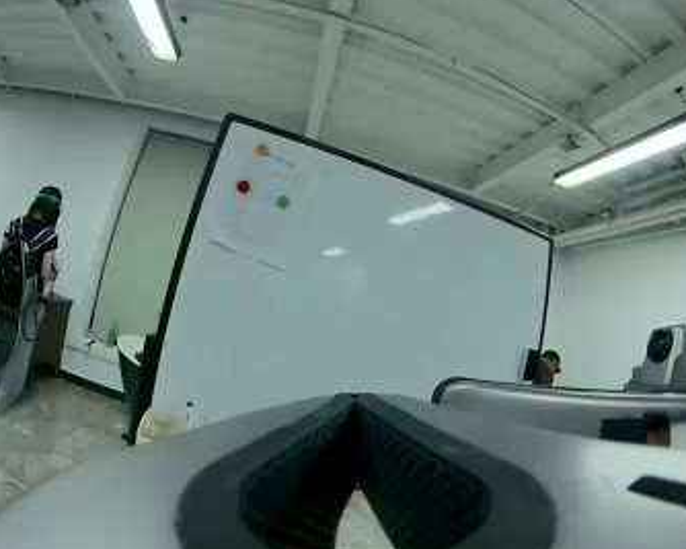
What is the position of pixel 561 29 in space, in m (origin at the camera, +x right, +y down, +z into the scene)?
(1.198, -1.316, 1.169)

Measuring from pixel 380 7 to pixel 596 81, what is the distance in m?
1.440

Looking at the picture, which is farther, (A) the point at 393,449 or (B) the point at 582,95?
(B) the point at 582,95

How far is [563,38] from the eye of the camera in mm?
1214

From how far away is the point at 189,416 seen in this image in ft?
2.265

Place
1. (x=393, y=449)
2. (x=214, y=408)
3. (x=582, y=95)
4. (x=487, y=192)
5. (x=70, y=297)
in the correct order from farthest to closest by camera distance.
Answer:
(x=487, y=192)
(x=70, y=297)
(x=582, y=95)
(x=214, y=408)
(x=393, y=449)

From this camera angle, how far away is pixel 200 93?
2.584 metres

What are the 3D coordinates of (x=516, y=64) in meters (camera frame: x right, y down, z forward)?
(1.088, -1.298, 1.525)

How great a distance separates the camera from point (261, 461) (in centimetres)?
7.2

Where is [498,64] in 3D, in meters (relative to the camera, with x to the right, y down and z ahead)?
(0.984, -1.316, 1.576)

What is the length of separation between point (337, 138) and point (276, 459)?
329.0 centimetres

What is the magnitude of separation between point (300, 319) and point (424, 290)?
37.5 cm

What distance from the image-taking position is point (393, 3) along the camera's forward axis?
133.3cm

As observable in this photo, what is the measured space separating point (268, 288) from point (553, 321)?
3936mm

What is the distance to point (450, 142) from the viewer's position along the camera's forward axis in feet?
8.579

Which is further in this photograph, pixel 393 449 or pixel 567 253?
pixel 567 253

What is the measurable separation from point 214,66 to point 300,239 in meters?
2.344

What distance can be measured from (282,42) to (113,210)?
2.216m

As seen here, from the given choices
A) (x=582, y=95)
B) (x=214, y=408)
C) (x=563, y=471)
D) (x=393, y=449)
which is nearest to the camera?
(x=563, y=471)

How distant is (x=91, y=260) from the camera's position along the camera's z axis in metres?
2.535

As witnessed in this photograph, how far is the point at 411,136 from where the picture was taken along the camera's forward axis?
2669 millimetres

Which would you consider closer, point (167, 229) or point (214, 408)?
point (214, 408)

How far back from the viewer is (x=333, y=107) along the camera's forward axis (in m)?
2.498
